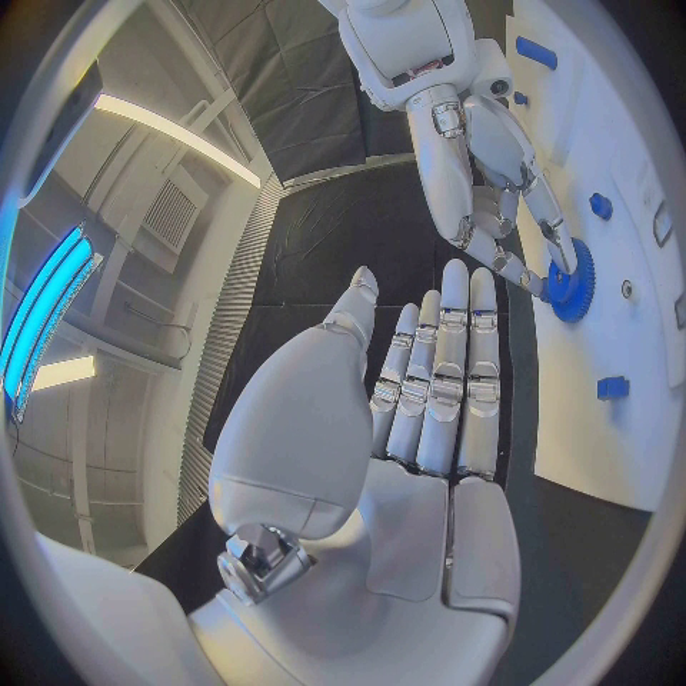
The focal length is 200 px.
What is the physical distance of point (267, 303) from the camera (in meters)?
1.022

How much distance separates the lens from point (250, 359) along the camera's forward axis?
968 millimetres

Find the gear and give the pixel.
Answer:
(570,286)

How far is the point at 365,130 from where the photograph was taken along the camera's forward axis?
2.953 ft

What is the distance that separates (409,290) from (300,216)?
819mm

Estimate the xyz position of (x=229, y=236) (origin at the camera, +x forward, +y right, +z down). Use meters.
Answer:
(1.445, -1.036, -0.766)

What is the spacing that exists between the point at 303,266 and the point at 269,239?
44.0 cm

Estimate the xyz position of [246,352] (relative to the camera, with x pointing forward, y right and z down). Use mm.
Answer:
(994, -552, 35)

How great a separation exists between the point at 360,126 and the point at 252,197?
3.883ft

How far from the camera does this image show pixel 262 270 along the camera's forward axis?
3.700ft

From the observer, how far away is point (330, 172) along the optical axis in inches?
44.64

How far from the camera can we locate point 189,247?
1.503 m

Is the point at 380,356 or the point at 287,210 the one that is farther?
the point at 287,210

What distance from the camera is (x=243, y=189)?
1.628 m

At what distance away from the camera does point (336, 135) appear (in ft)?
2.972

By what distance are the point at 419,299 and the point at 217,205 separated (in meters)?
2.263

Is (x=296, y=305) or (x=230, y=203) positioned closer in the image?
(x=296, y=305)
